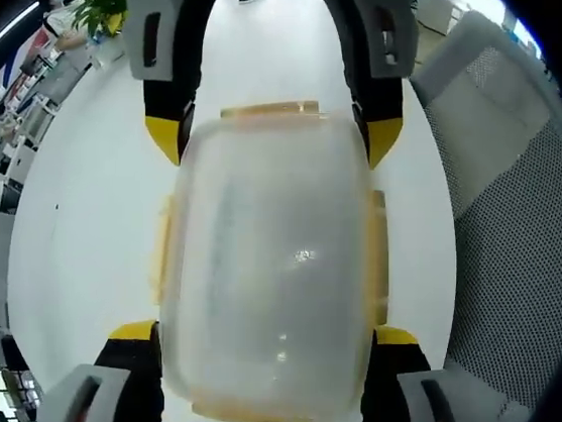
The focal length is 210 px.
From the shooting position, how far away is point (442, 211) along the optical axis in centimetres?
15.9

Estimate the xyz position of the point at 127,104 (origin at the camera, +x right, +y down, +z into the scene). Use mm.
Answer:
(-283, -210, 290)

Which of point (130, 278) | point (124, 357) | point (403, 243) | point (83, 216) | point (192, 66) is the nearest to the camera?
point (124, 357)

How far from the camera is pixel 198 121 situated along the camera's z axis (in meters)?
0.230

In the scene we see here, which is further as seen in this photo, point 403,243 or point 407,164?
point 407,164

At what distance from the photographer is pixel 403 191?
0.170 m

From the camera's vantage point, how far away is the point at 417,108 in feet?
0.655

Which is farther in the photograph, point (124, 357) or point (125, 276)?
point (125, 276)

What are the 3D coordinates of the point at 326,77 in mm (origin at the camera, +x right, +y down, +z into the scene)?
(60, -170, 229)

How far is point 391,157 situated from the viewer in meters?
0.182

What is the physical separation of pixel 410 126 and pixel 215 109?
227mm

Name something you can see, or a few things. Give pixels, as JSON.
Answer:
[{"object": "clear plastic food container", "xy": [269, 270]}]

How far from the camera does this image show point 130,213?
20.3cm

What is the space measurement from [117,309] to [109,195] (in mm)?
151

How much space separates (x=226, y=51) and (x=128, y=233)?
0.325 metres

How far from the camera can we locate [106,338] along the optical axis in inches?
6.17

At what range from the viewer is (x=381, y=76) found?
0.070m

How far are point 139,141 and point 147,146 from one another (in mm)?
27
